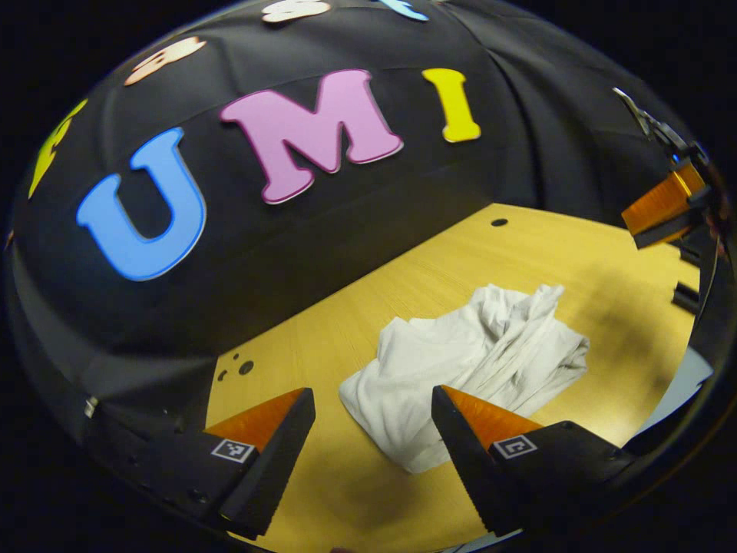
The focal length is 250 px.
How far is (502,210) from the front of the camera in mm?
688

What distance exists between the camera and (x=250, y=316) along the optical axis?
0.554m

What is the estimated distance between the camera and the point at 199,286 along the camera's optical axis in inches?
17.56

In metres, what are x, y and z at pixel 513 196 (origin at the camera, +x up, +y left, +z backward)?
(0.333, -0.524, -0.737)

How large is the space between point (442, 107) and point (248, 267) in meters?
0.660

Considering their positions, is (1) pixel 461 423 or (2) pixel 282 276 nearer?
(1) pixel 461 423

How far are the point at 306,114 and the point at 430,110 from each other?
0.315m

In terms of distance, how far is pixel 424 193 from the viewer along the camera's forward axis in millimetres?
598

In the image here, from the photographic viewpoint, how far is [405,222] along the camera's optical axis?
615 mm

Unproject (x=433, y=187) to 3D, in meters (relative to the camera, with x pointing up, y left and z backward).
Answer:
(0.270, -0.172, -0.598)

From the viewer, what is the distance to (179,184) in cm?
32.4

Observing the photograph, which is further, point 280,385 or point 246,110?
point 280,385

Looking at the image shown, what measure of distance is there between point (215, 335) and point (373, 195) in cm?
55.3

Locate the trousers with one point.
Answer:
(474,361)

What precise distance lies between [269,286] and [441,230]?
500mm

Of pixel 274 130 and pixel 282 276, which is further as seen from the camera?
pixel 282 276

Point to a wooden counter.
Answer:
(409, 284)

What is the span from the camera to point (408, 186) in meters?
0.565

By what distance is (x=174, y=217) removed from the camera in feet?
1.135
